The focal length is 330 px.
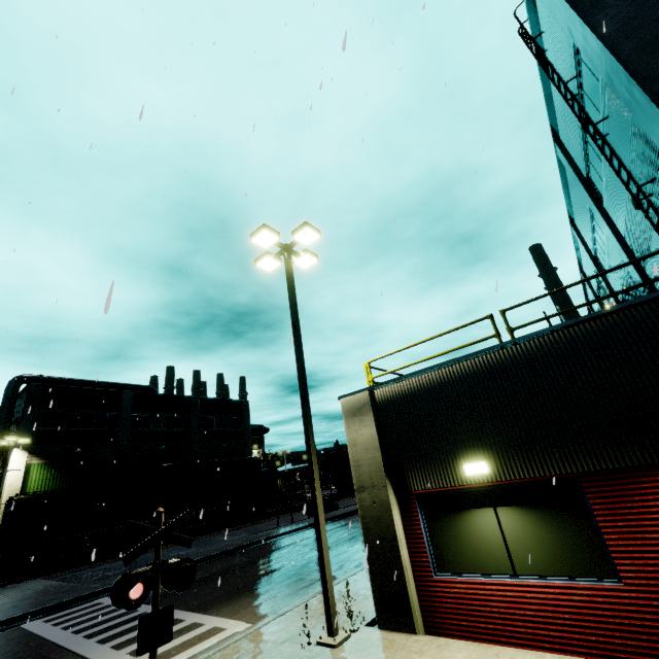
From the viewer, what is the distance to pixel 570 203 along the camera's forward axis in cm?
1853

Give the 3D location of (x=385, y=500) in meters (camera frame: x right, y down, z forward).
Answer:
(1.26, 3.86, 7.41)

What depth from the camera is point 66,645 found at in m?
9.64

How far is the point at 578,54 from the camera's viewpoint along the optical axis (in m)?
8.92

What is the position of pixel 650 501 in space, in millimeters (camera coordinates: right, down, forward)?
(4867, 2617, 5000)

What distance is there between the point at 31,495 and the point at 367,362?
30136 millimetres

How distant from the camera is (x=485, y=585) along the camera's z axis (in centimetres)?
607

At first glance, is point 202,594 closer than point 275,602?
No

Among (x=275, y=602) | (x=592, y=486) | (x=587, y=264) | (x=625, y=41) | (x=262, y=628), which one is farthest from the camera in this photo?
(x=587, y=264)

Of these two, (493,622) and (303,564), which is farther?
(303,564)

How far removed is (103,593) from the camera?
48.1ft

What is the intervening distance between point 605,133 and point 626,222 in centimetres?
348

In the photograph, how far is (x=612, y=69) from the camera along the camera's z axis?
682 centimetres

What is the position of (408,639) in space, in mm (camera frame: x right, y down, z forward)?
(1503, 5922, 6285)

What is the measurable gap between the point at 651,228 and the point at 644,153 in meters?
2.68

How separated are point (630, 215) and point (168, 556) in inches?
1241

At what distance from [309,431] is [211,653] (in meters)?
4.91

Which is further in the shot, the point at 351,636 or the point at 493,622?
the point at 351,636

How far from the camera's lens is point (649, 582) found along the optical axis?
4824mm

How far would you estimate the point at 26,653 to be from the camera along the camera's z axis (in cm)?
952

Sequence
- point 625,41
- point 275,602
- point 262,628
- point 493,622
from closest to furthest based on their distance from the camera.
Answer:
point 493,622 < point 625,41 < point 262,628 < point 275,602

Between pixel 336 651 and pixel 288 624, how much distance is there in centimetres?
208

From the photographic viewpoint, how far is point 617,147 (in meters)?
9.04
